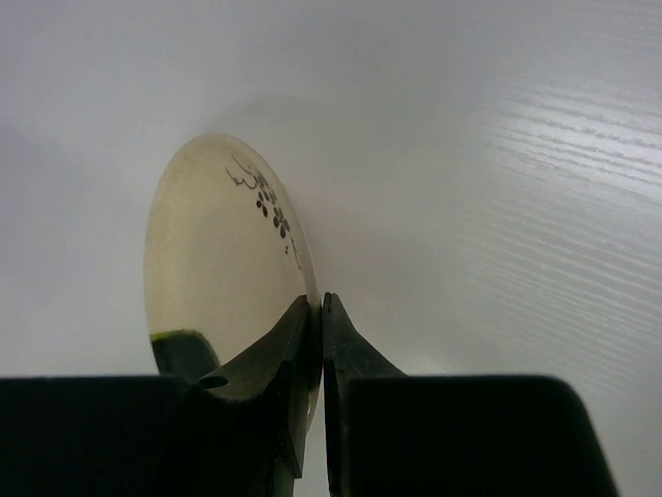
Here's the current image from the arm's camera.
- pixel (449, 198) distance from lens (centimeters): 18
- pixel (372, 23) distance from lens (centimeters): 18
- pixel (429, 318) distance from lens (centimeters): 19
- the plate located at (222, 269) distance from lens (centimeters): 20
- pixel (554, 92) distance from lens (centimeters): 16
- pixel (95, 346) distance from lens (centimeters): 25
